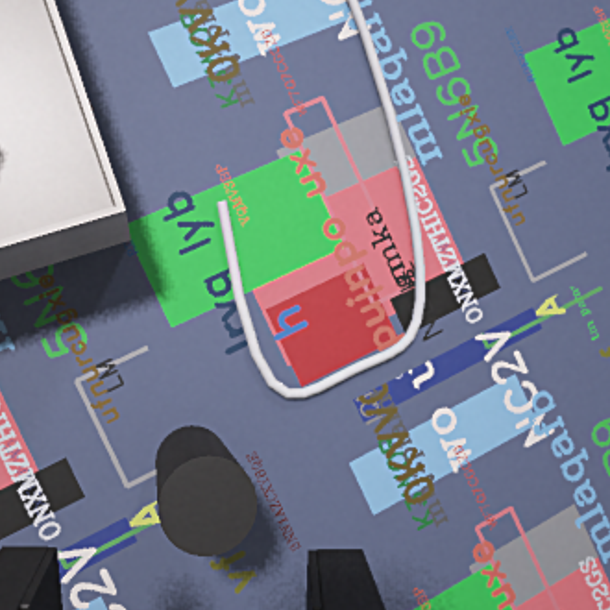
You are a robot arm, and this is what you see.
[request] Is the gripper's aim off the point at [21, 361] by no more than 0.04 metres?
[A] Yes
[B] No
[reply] B
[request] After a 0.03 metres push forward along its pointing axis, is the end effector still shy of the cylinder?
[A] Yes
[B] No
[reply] A
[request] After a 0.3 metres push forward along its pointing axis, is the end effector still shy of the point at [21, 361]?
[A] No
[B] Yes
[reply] A
